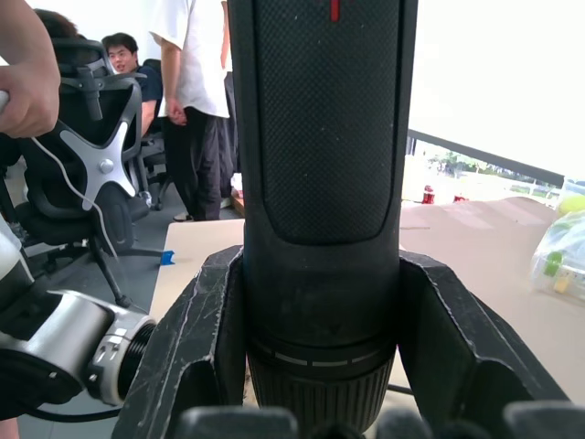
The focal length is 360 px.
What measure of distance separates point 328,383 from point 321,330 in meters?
0.013

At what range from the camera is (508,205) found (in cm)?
79.2

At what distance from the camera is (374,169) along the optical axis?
0.209 ft

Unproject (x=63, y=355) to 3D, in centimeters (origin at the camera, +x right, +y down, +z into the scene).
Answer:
(-15.2, 9.2, 23.9)

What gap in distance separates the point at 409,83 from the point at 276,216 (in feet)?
0.108

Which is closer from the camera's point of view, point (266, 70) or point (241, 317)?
point (266, 70)

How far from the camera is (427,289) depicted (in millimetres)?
72

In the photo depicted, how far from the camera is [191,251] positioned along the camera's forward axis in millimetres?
551

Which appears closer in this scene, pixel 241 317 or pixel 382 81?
pixel 382 81

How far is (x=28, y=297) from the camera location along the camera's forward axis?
0.257m

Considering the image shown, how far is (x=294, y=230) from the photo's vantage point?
0.217 ft

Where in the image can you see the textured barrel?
(322, 118)

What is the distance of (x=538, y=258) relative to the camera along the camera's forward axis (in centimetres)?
50.6

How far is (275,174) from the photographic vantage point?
0.064m

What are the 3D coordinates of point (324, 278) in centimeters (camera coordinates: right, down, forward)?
(0.6, 1.2, 6.9)

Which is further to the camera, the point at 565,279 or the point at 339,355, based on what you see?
the point at 565,279
